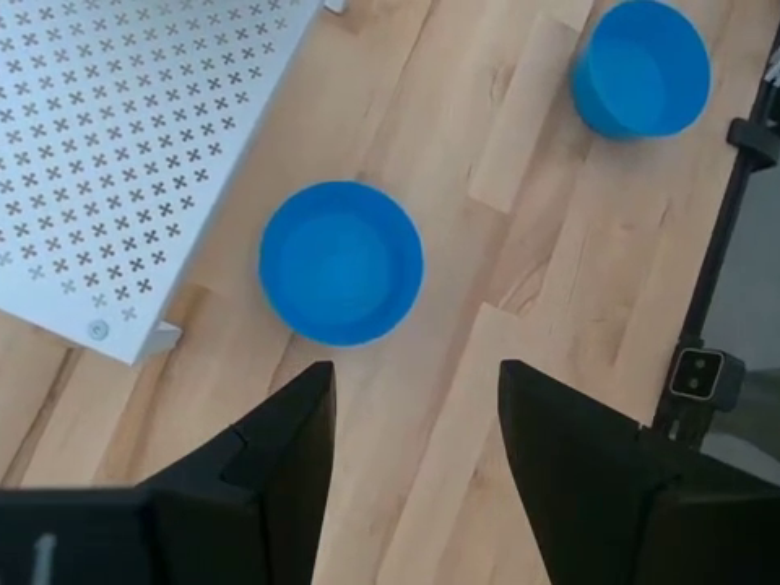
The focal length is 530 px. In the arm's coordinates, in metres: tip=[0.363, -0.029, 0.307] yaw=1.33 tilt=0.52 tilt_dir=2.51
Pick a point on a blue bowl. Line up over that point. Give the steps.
Blue bowl: pixel (342, 249)
Where the gripper would land: (301, 370)
Error right in the image ≈ 0.030 m
Error up in the image ≈ 0.097 m
Image right, in the arm's axes = (cos(yaw), sin(yaw)) = (cos(1.33), sin(1.33)) = (0.238, 0.971)
Image up, in the arm's axes = (-sin(yaw), cos(yaw)) = (-0.971, 0.238)
Move = error right · image right + error up · image up = 0.030 · (0.238, 0.971) + 0.097 · (-0.971, 0.238) = (-0.087, 0.052) m
Target = tip + move = (0.363, -0.029) + (-0.087, 0.052) = (0.276, 0.023) m
Length of the move = √((-0.087)² + 0.052²) = 0.101 m
Lined up before moving (within 0.02 m)? 0.101 ≥ 0.02, so no
